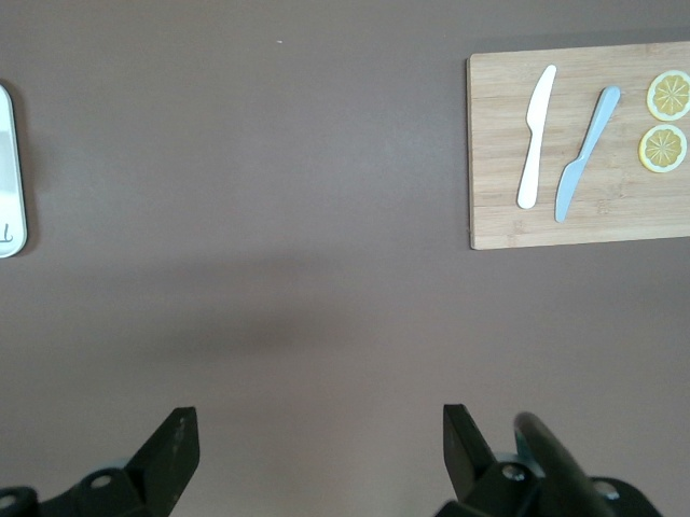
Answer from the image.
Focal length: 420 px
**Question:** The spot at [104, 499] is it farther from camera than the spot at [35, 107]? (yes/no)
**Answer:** No.

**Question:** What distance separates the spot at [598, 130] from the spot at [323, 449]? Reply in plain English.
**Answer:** They're about 549 millimetres apart.

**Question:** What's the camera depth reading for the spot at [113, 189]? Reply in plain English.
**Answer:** It's roughly 522 millimetres from the lens.

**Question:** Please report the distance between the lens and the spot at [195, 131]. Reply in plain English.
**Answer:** 515 millimetres, roughly.

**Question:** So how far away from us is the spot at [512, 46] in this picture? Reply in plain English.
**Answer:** It's about 508 millimetres away.

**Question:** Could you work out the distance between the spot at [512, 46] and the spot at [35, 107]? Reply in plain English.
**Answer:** It comes to 590 millimetres.

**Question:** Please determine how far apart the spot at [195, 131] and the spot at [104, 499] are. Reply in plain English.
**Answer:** About 488 millimetres, straight-line.

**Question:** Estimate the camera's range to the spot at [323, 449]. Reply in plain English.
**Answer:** I'd estimate 579 millimetres.

